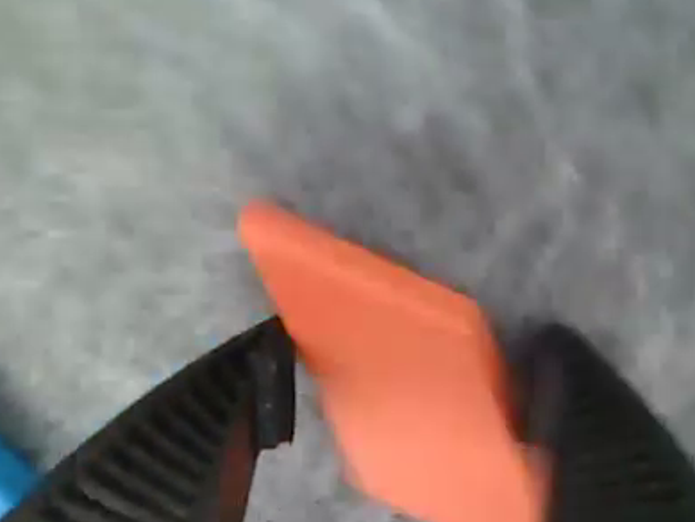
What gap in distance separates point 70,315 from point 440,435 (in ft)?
0.195

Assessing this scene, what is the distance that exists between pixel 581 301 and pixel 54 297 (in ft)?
0.267

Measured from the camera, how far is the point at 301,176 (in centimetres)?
11.8

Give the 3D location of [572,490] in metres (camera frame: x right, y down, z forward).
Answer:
(0.025, 0.026, 0.092)

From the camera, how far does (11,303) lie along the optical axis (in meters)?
0.125

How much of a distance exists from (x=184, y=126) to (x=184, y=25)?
0.014 m

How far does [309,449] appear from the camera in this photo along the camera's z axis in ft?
0.441

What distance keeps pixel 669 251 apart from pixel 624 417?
0.031 metres

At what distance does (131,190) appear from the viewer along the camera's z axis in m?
0.119

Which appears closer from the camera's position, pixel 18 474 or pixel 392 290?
pixel 392 290

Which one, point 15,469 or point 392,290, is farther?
point 15,469

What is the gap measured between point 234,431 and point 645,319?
0.215 ft

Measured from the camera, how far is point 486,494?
12.5 centimetres

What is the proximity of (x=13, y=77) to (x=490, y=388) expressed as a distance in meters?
0.080

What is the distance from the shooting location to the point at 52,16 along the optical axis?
0.360ft

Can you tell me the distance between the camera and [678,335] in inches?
5.00

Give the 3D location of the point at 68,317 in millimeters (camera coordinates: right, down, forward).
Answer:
(-43, 9, 126)

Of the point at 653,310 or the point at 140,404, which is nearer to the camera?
the point at 140,404

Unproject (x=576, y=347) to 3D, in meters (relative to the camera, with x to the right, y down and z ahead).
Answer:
(0.033, 0.013, 0.118)

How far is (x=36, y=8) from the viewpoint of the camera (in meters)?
0.109

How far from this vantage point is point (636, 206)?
0.119 m
